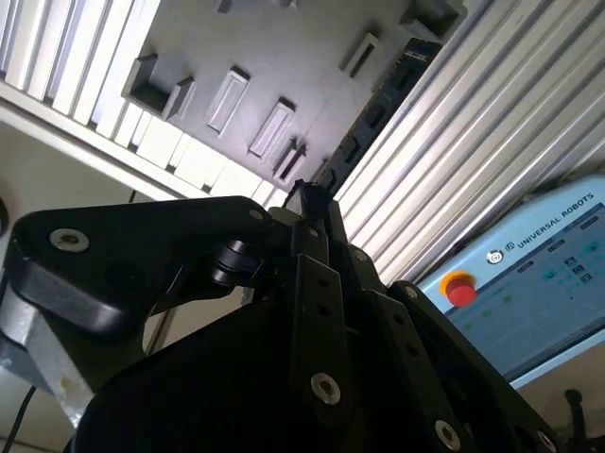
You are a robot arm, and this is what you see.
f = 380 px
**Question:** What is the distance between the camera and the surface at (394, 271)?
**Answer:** Roughly 43 cm.

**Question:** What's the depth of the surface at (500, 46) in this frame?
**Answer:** Roughly 32 cm.

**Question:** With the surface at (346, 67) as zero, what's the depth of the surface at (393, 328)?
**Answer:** Roughly -23 cm.

